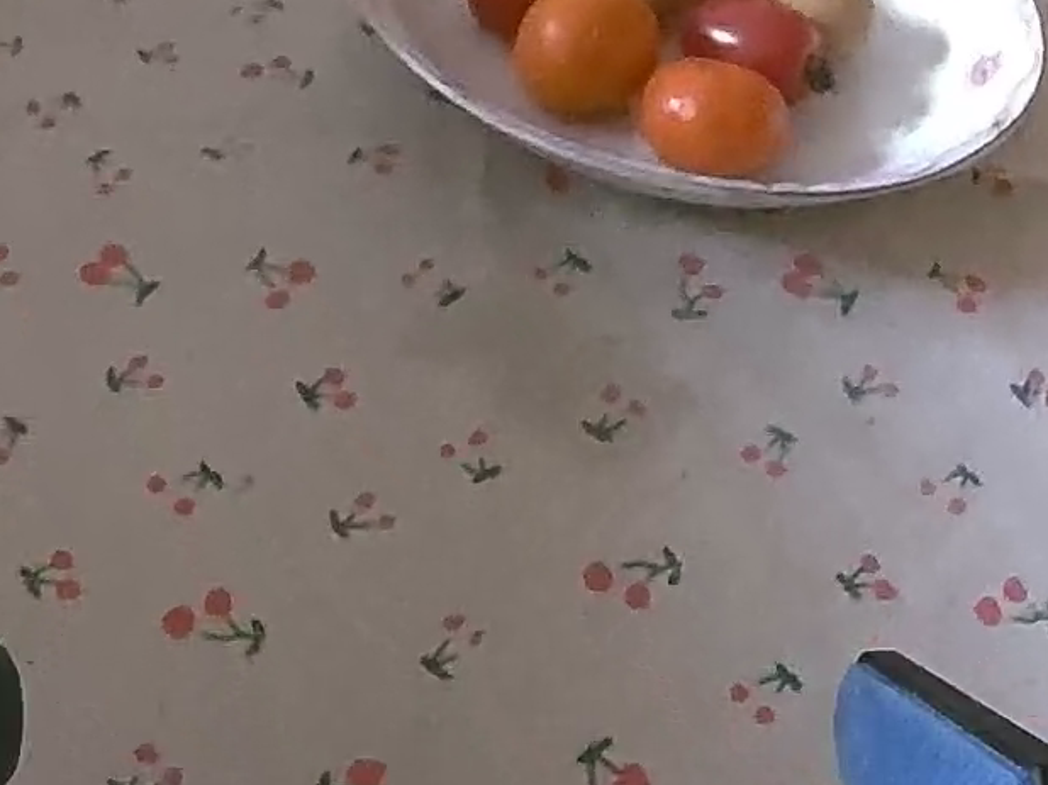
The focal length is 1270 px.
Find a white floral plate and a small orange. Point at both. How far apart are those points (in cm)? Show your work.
White floral plate: pixel (945, 68), depth ≈ 31.7 cm
Small orange: pixel (587, 46), depth ≈ 28.8 cm
Offset across the image ≈ 10.2 cm
Depth offset = 31.7 − 28.8 = 2.9 cm
Distance = √(offset across the image² + depth offset²) = √(10.2² + 2.9²) = 10.6 cm
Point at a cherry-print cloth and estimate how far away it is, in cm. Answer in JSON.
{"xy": [426, 521], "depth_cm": 24.8}
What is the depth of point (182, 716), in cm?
22.1
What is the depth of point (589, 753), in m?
0.220
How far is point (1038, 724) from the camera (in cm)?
22.2
